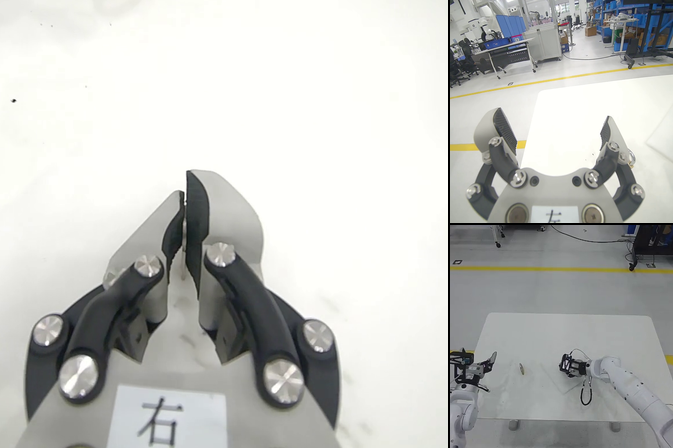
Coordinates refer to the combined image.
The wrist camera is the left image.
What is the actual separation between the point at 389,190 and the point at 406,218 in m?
0.02

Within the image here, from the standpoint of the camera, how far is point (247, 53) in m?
0.17

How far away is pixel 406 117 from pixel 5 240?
257mm

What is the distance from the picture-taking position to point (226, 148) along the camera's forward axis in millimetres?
159

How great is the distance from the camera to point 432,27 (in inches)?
8.98

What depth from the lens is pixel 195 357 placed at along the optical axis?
13.7cm

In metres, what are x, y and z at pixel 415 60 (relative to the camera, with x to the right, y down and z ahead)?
(0.144, -0.121, 0.213)

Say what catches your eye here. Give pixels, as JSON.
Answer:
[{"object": "key", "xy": [181, 268]}]

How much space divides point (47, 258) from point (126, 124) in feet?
0.28

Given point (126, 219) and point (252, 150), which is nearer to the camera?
point (126, 219)

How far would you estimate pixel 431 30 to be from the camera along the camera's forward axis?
227 mm

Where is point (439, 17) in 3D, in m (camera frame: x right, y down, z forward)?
(0.187, -0.174, 0.235)

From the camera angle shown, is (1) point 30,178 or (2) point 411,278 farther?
(2) point 411,278

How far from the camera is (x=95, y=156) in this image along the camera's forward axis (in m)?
0.14

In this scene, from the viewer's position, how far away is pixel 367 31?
0.677 feet

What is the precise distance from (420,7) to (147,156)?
0.873ft

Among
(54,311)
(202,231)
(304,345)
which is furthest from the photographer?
(54,311)

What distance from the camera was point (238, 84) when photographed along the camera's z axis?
16.9 cm
